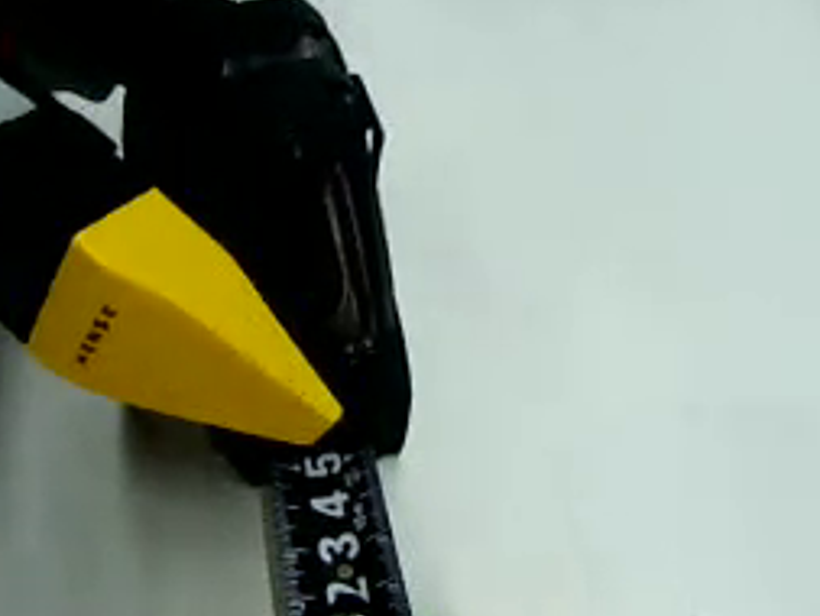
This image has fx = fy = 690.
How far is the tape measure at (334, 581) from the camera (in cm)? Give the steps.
Physical size ≈ 2.3 cm
Opposite edges: (275, 596), (401, 564)
Size in the image = √((401 − 275)² + (596 − 564)²) = 130 px
Distance from the camera = focal length × physical size ÷ size in the image = 690 × 2.3 ÷ 130 = 12.2 cm
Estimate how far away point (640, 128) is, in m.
0.222
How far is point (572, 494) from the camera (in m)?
0.141
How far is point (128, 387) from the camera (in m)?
0.101
